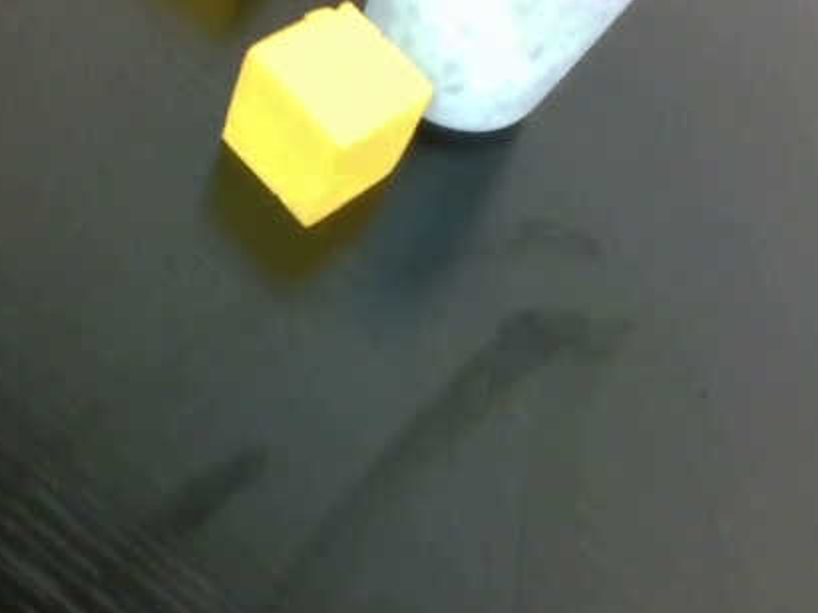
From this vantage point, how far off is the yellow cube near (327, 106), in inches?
12.0 in
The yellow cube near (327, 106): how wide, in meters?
0.049 m
